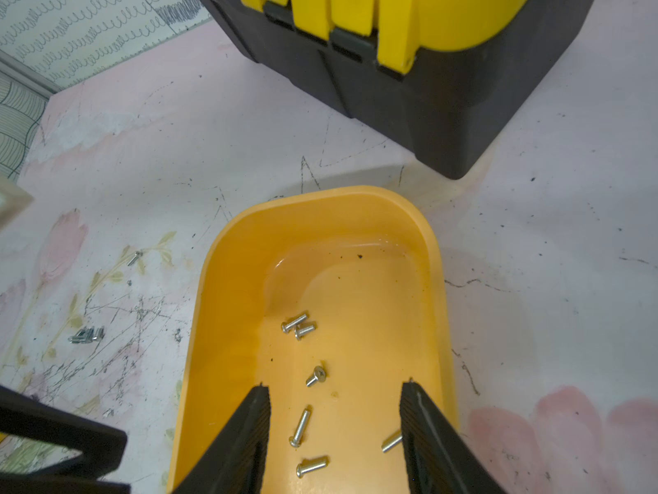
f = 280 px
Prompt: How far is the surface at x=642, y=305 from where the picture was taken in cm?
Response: 15.4 centimetres

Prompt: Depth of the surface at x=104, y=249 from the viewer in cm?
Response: 37.8 centimetres

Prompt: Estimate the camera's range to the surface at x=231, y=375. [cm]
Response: 21.3 centimetres

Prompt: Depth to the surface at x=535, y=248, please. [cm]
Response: 18.2 centimetres

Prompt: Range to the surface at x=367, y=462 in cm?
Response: 18.5 centimetres

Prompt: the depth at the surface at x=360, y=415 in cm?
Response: 19.4 centimetres

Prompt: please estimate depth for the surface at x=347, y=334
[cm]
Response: 21.2 centimetres

